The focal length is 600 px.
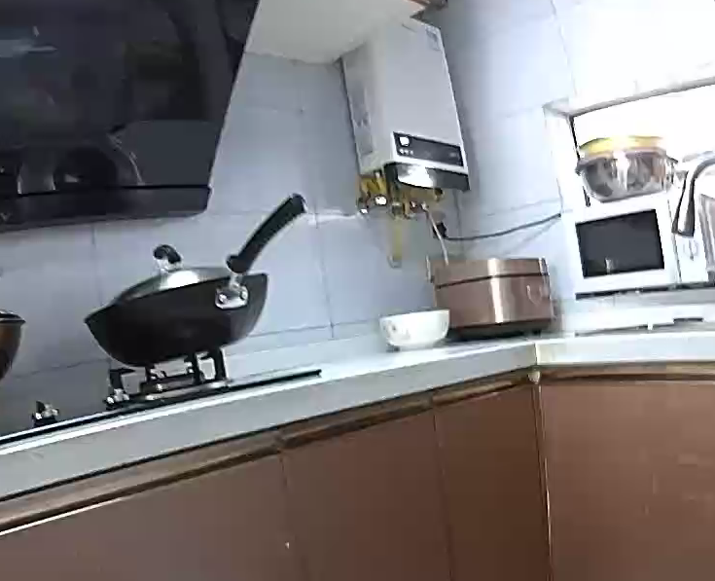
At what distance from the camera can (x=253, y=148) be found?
1.49 m

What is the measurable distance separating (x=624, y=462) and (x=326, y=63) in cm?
132.1

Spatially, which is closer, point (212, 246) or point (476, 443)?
point (476, 443)

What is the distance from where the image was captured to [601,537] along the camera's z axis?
1021mm

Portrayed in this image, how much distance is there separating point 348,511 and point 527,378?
0.50 m

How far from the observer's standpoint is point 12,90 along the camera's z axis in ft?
2.68

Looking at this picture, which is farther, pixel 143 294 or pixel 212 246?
pixel 212 246

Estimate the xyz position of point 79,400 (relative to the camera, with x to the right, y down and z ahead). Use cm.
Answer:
(-55.7, 19.5, 109.9)

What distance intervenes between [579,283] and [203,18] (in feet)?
3.90

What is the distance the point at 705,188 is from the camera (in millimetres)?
1299

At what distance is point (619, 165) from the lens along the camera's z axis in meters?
1.51

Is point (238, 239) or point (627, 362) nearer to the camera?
point (627, 362)

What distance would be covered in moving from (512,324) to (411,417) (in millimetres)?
724

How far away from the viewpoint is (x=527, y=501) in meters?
1.07

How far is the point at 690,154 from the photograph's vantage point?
55.29 inches

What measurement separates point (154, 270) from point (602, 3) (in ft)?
4.72

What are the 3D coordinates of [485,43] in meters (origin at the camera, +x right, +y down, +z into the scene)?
(0.407, -0.836, 1.838)

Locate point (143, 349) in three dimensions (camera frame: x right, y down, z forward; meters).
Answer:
(-0.339, 0.083, 0.912)

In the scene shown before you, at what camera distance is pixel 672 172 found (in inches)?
56.54

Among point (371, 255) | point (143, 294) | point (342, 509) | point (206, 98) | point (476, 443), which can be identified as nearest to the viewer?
point (342, 509)

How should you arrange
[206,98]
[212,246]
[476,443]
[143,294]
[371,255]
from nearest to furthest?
[143,294] → [476,443] → [206,98] → [212,246] → [371,255]

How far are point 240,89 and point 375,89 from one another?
1.197 ft

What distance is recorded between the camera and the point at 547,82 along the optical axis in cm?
169.8
